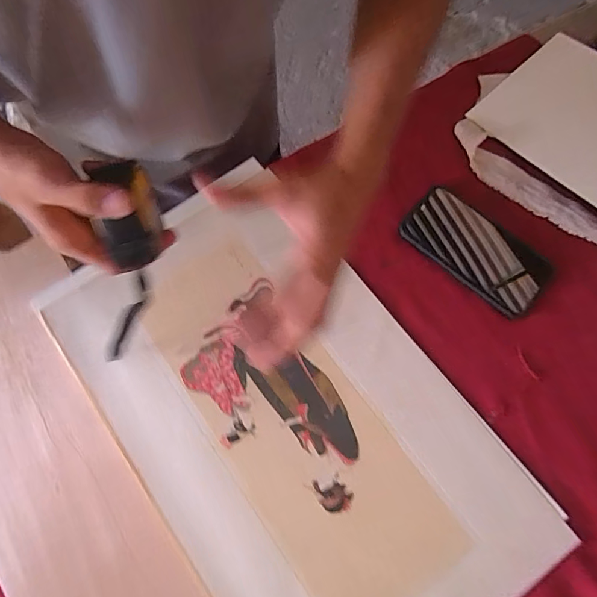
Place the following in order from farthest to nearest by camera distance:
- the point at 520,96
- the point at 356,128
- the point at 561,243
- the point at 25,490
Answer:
the point at 520,96
the point at 561,243
the point at 25,490
the point at 356,128

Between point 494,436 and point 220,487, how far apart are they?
277mm

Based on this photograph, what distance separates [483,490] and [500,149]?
0.384m

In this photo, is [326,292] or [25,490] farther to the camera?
[25,490]

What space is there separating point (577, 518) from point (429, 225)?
1.060 feet

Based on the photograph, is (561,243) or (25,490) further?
(561,243)

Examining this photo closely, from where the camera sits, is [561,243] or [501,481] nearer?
[501,481]

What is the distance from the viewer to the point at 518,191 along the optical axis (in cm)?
50.9

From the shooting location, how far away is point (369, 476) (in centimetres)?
41.4

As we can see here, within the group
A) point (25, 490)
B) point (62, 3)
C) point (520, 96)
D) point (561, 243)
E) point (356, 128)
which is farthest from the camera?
point (520, 96)

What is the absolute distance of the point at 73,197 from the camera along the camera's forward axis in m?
0.254

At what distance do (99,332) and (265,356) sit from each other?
0.181 m

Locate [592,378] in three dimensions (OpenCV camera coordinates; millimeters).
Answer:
(300, 83, 453)

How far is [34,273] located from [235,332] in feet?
0.783

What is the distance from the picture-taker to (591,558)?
1.321 ft

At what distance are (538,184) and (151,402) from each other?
19.86 inches

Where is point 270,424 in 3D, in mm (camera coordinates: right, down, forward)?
(-31, 129, 423)

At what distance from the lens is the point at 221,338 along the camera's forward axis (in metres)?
0.443

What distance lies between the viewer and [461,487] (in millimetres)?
414

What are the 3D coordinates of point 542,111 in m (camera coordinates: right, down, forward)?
(0.371, -0.286, 0.672)

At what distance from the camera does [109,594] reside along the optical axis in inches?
14.80

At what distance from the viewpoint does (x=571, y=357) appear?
45.5 centimetres

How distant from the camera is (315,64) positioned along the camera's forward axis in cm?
155.0
